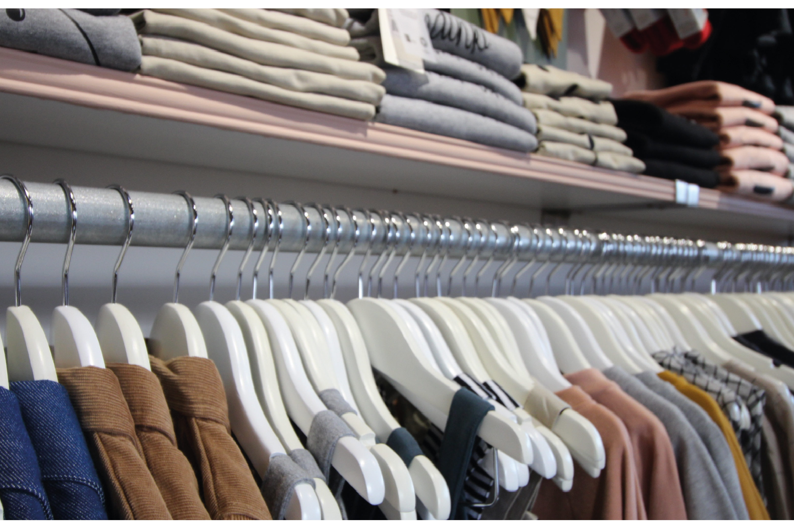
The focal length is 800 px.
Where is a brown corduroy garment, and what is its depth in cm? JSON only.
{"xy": [209, 438], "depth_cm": 59.7}
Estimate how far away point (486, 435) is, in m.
0.654
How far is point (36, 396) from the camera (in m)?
0.558
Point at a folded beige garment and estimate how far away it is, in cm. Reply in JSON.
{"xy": [254, 47], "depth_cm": 76.8}
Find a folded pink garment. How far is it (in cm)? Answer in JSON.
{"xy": [706, 96], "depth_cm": 132.8}
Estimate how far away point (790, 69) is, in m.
1.696
